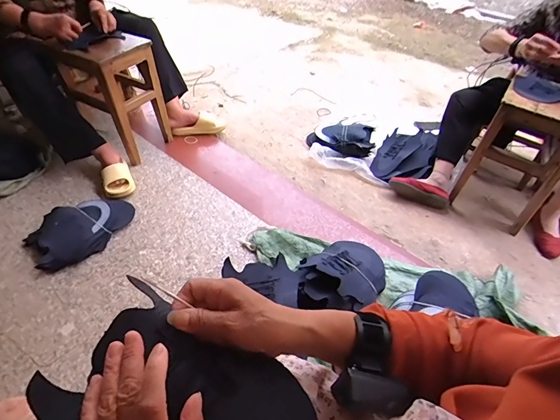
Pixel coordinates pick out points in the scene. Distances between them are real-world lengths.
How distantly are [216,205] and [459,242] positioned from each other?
0.874 metres

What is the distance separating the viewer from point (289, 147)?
1.542 m

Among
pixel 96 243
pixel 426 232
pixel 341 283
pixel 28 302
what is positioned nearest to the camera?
pixel 341 283

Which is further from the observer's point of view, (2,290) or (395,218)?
(395,218)

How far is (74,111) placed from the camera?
127.6 centimetres

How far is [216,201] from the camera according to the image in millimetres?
1237

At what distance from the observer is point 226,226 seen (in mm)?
1156

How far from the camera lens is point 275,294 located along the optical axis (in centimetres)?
82.2

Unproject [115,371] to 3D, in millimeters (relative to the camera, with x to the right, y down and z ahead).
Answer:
(-139, 136, 287)

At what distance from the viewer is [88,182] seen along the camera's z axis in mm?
1286

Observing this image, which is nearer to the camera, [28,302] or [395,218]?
[28,302]

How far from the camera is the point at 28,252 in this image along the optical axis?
106.1cm

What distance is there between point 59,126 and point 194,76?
1.113 metres

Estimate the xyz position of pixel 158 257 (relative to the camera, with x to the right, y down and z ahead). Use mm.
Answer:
(-376, 146, 1049)

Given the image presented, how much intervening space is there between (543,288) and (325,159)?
891mm

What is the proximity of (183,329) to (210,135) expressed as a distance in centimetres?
130.8

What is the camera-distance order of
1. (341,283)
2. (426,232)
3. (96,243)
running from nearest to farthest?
(341,283)
(96,243)
(426,232)

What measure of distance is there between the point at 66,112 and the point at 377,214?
120.3 centimetres

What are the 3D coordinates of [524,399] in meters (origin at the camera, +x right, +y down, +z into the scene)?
(0.174, 0.135, 0.242)

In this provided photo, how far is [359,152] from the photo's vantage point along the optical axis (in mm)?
1541

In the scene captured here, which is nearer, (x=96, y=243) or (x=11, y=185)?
(x=96, y=243)

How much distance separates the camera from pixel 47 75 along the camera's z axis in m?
1.210

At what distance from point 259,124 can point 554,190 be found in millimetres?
1265
